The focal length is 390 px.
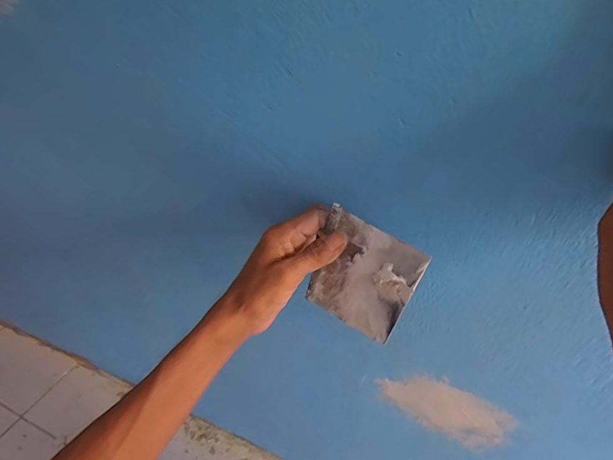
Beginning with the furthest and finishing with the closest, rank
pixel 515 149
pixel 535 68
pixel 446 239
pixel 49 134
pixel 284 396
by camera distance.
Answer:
pixel 49 134
pixel 284 396
pixel 446 239
pixel 515 149
pixel 535 68

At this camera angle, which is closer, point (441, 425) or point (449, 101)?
point (449, 101)

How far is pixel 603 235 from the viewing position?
227 mm

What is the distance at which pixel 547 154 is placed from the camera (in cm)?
25.7

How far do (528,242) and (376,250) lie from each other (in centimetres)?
11.9

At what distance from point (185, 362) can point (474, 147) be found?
279 millimetres

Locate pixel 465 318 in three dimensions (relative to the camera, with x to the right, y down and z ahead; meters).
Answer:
(0.158, 0.088, 0.389)

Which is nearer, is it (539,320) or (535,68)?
(535,68)

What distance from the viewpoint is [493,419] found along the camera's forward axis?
455mm

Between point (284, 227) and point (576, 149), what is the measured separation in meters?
0.216

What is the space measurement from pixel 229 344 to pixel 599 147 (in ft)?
0.994

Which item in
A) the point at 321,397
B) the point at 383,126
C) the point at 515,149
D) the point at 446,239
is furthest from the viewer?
the point at 321,397

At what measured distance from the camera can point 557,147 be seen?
25.3 cm

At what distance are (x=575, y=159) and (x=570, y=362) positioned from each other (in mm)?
209

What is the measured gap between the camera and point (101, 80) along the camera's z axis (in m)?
1.145

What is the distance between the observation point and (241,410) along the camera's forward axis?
0.805m

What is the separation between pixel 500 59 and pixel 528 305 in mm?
216

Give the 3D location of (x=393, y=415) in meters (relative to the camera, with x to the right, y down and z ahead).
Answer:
(0.124, 0.264, 0.555)

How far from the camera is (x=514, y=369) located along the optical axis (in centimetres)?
39.5

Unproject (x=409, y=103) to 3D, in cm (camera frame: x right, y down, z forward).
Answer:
(7.5, -9.2, 28.3)

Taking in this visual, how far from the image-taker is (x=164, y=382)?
31.5cm

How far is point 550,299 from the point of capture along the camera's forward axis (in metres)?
0.330
